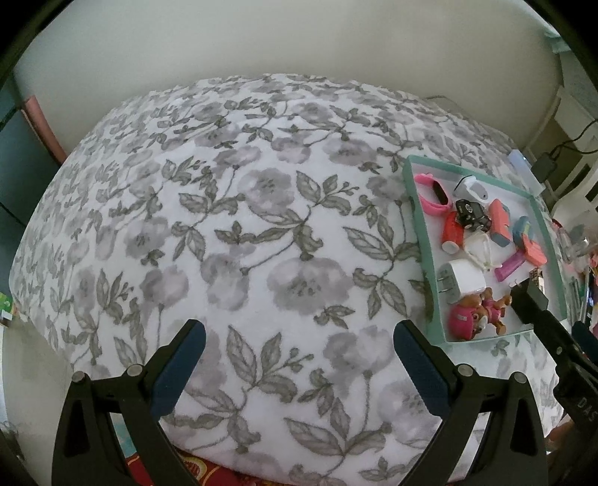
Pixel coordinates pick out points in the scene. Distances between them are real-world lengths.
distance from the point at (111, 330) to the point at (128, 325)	2.9 centimetres
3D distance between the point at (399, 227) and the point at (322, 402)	19.8 centimetres
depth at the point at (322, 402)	16.9 centimetres
